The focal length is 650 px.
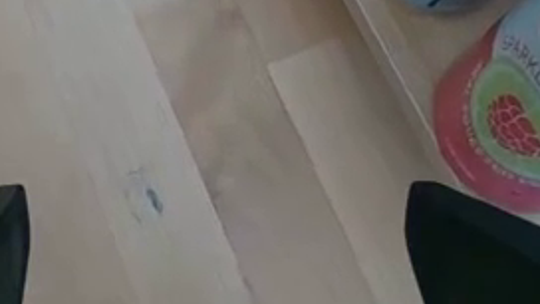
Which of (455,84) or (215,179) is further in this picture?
(215,179)

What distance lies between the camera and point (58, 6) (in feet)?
0.97

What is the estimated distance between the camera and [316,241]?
28.7 cm

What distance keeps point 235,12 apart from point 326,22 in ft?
0.14

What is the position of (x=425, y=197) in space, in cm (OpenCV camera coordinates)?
(2.5, 0.7, 11.3)

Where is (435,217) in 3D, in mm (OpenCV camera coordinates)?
(23, 9, 100)

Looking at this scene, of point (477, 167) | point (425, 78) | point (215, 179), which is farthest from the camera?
point (215, 179)

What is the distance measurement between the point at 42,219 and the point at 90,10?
0.10m

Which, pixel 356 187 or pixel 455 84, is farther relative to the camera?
pixel 356 187

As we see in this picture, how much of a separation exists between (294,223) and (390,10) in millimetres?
97

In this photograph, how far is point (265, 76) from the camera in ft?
0.99

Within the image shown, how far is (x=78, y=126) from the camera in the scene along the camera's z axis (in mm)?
284

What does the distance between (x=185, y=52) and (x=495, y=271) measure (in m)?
0.23

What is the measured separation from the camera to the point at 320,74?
30.4 cm

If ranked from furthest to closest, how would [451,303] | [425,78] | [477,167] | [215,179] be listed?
[215,179], [425,78], [477,167], [451,303]

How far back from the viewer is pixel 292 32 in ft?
1.01

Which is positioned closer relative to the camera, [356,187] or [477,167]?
[477,167]

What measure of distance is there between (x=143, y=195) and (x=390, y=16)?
0.416ft

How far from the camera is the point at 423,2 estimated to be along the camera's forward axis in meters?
0.26

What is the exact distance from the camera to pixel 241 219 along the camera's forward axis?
0.28 metres

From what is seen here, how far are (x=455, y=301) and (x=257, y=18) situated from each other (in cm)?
22.5

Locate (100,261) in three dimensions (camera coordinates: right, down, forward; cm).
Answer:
(-7.3, 4.7, 27.3)

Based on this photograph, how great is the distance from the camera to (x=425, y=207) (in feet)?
0.35
